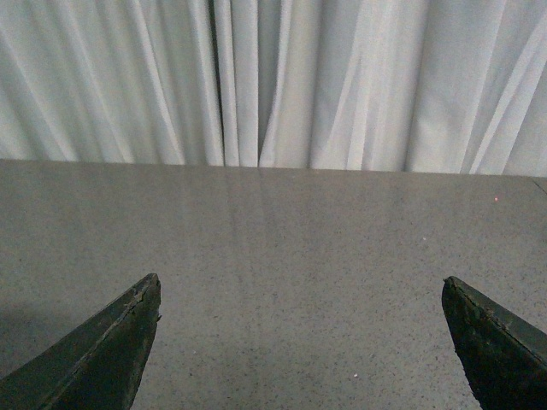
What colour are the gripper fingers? Black
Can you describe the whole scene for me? A flat, speckled surface stretches across the view with nothing sizeable resting on it. Pale, pleated curtains hang behind it. Two dark gripper fingers reach in from the lower left and lower right corners.
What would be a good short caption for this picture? Bare speckled surface before pale curtains
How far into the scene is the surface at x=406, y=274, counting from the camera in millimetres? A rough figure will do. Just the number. 422
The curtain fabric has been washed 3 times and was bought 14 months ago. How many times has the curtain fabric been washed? 3 times
